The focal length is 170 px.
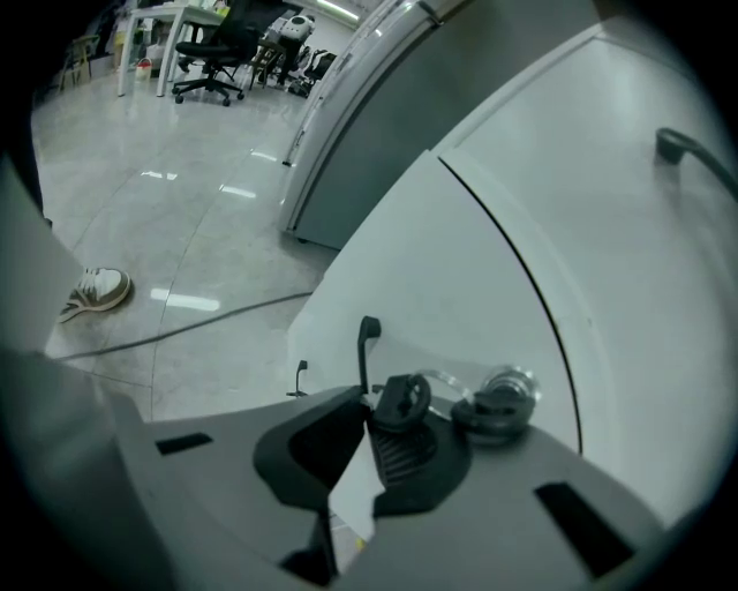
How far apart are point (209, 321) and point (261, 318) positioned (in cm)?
12.5

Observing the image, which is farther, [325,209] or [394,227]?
[325,209]

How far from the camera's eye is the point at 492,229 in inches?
2.75

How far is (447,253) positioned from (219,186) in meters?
0.817

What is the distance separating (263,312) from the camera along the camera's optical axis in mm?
415

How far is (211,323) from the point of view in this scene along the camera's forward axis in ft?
1.069

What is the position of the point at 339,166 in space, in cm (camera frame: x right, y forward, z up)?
(-6.6, 35.8, 30.4)

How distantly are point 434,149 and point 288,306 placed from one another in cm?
46.8

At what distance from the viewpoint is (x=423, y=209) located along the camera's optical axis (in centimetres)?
10.8

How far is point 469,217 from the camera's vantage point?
0.080 meters

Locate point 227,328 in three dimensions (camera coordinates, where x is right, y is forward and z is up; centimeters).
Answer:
(-32.5, 34.5, -7.4)

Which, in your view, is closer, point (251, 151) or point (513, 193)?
point (513, 193)

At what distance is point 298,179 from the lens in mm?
367

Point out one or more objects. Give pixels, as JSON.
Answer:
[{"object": "lock", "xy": [497, 402]}, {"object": "black handle", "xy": [369, 327]}, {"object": "key", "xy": [401, 402]}]

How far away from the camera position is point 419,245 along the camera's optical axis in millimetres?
110

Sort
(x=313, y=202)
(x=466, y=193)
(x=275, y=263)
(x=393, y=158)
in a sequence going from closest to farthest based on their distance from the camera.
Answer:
(x=466, y=193) < (x=393, y=158) < (x=313, y=202) < (x=275, y=263)

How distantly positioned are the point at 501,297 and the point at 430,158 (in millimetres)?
109

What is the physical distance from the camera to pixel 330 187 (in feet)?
1.330
